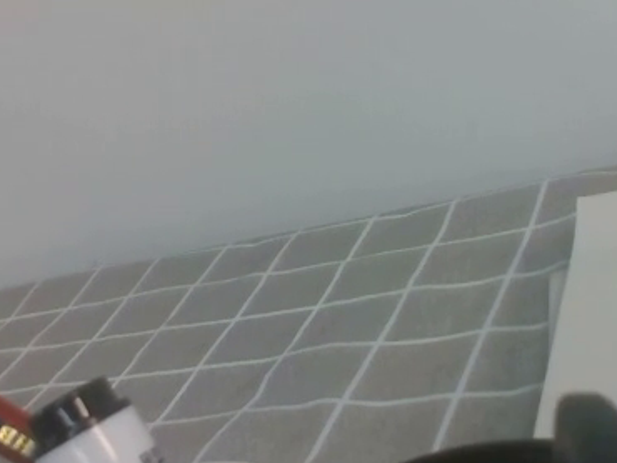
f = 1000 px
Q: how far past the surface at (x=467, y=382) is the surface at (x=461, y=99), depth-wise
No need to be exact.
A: The surface at (x=461, y=99) sits deeper in the scene than the surface at (x=467, y=382), by 12cm.
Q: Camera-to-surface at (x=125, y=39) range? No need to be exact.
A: In camera coordinates, the surface at (x=125, y=39) has a depth of 53cm.
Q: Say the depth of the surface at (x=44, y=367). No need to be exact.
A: The surface at (x=44, y=367) is at a depth of 53cm.
